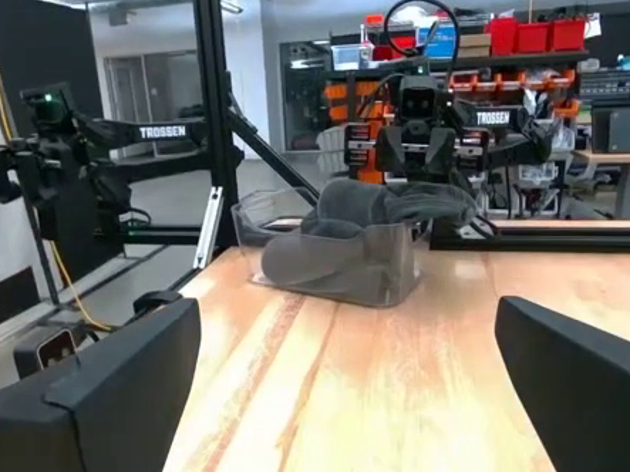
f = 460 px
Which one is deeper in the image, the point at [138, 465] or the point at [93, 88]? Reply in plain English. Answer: Probably the point at [93, 88].
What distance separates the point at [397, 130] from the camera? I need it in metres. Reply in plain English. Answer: Depth: 0.59 metres.
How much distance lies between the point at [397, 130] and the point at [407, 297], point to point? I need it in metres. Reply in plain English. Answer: 0.21 metres or so.
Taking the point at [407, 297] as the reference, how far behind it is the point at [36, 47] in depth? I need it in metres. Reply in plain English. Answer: The point at [36, 47] is 2.07 metres farther back.
